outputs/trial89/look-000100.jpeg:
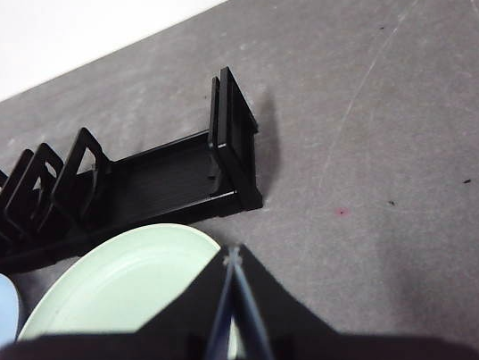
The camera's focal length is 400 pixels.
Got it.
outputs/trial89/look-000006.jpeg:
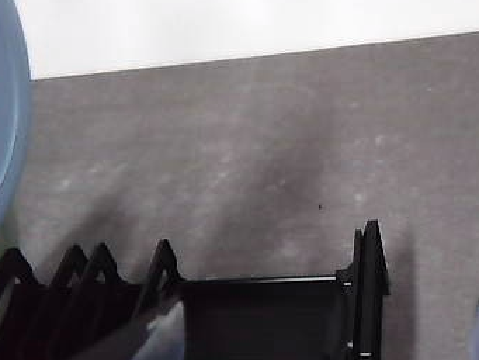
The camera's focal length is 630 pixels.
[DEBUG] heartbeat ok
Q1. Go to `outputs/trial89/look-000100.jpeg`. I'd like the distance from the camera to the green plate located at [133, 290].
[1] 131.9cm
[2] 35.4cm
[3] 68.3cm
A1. 2

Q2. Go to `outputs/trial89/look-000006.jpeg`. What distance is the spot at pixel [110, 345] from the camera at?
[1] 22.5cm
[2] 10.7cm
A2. 2

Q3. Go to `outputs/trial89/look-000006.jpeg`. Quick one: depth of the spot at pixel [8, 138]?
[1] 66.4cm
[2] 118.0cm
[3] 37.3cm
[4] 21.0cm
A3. 3

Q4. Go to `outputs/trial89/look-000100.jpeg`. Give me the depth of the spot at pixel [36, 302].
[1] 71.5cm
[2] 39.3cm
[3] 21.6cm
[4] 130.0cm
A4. 2

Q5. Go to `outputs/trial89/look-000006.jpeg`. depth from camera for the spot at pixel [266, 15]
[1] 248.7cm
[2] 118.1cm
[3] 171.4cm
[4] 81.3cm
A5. 4

